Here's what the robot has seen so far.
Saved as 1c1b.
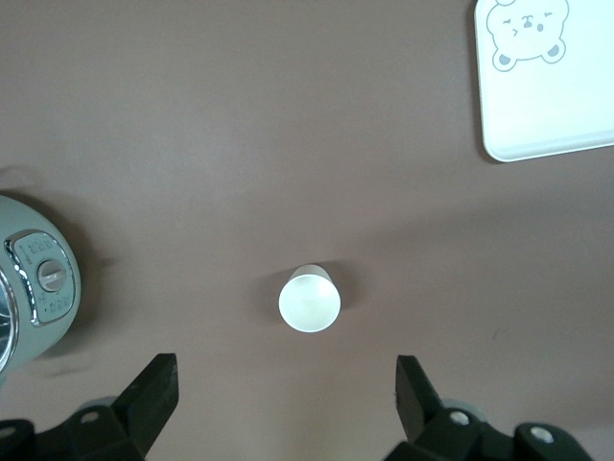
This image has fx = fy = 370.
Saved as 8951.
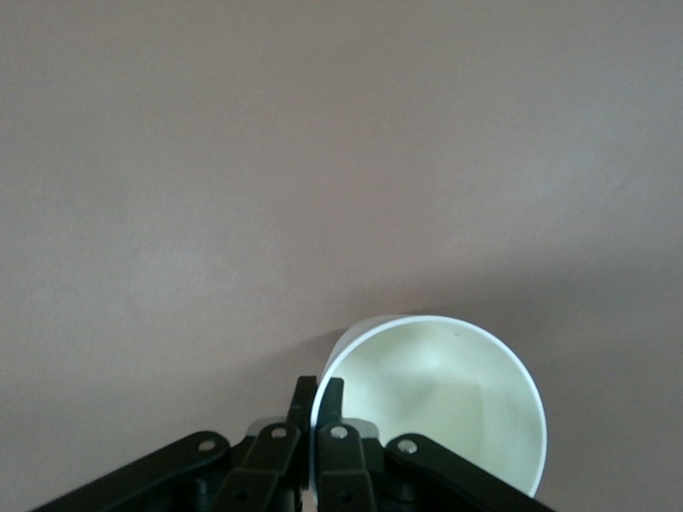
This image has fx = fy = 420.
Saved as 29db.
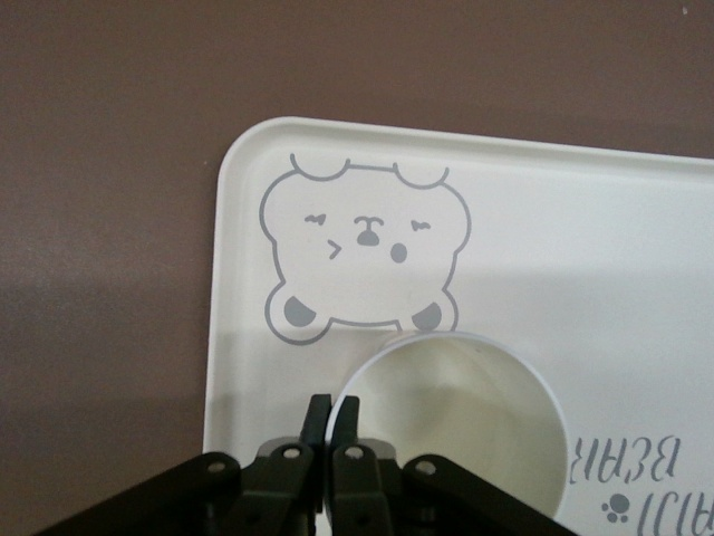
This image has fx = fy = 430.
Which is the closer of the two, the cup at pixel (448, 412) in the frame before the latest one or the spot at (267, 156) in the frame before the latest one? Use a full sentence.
The cup at pixel (448, 412) in the frame before the latest one is nearer.
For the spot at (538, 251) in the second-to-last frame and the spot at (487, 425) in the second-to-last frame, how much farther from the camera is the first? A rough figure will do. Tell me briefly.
60 millimeters behind.
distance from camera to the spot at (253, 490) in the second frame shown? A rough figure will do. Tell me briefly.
87 millimeters or so.
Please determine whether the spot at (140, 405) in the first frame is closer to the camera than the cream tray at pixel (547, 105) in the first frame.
yes
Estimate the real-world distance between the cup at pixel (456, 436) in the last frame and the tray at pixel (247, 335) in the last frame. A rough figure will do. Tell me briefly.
109 millimeters or so.
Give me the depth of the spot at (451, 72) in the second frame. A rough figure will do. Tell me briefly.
Roughly 245 millimeters.
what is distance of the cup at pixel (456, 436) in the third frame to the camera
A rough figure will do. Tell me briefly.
204 millimeters or so.
